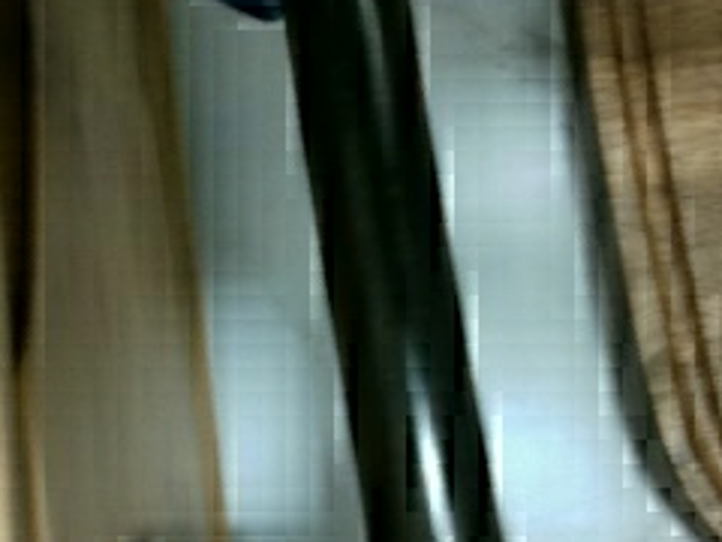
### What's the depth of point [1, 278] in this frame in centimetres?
10.3

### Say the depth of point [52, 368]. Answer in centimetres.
11.7

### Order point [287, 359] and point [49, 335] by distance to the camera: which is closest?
point [49, 335]

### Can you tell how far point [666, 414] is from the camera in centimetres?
20.8

